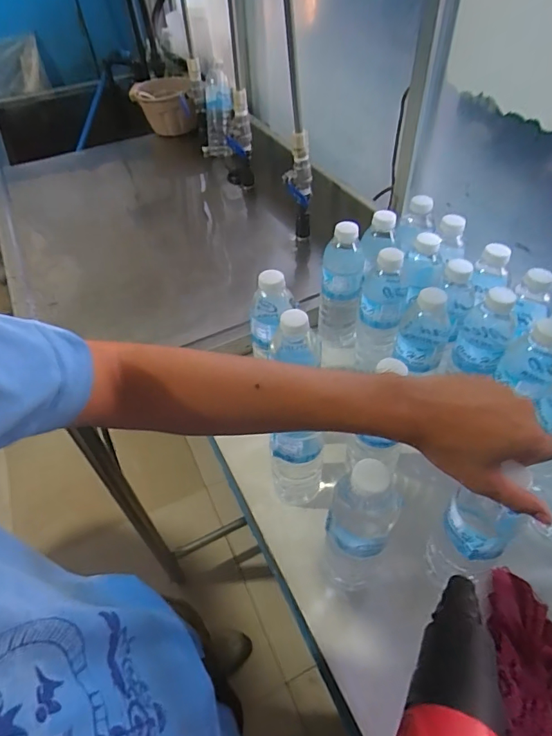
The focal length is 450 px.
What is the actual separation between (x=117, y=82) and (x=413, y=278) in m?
1.58

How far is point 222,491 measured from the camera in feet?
5.17

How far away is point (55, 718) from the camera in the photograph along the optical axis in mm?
233

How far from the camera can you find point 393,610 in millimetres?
482

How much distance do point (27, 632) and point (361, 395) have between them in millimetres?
246

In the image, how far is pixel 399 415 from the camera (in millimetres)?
331

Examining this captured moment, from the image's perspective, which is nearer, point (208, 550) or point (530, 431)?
point (530, 431)

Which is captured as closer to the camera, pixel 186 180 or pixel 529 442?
pixel 529 442

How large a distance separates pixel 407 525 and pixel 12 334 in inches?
18.46

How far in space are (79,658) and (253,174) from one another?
1.02 meters

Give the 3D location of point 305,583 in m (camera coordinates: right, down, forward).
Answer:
(0.034, 0.245, 0.509)

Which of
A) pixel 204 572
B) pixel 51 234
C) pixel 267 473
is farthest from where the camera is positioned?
pixel 204 572

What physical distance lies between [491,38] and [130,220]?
1.08 m

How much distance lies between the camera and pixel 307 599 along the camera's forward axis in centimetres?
49.9

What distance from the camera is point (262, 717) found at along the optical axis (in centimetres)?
115.1

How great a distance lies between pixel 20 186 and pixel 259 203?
2.454 feet

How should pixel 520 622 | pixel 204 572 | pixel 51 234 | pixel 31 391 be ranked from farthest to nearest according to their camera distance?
1. pixel 204 572
2. pixel 51 234
3. pixel 520 622
4. pixel 31 391

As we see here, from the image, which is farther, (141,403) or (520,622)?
(520,622)

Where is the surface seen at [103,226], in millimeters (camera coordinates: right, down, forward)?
(-469, -383, 1215)

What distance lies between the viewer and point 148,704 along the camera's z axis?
1.007ft

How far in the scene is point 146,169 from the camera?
1290 mm

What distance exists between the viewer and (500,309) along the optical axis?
51.0 centimetres

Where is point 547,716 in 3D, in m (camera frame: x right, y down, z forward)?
(0.249, 0.320, 0.411)
